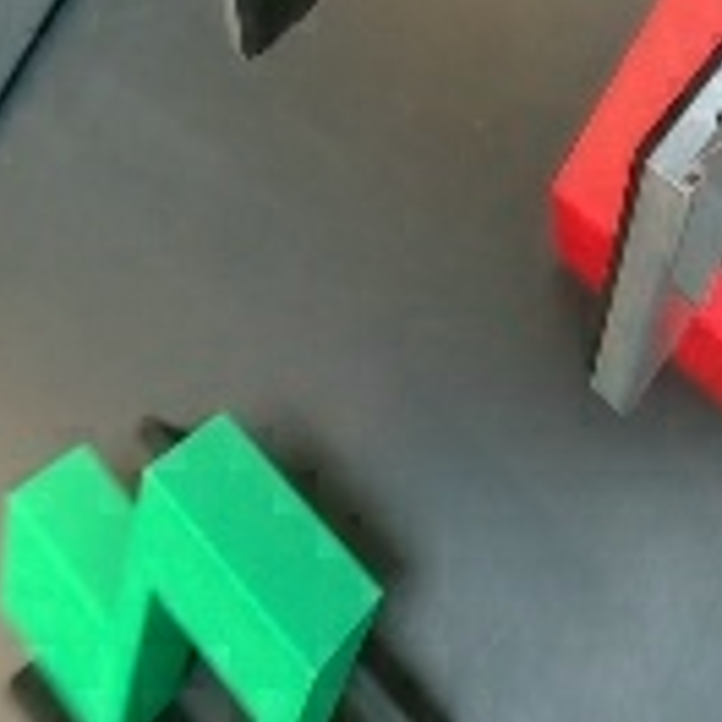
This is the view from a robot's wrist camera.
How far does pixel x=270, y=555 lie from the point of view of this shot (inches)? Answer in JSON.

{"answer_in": 8.8}

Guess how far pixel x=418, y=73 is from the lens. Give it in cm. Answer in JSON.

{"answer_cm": 32.5}

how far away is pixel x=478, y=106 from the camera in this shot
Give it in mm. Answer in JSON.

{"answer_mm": 317}

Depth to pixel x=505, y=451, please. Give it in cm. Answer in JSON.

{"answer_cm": 29.7}

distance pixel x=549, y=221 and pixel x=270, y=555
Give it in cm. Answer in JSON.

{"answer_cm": 14.4}

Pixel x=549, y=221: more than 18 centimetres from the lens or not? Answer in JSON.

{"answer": true}

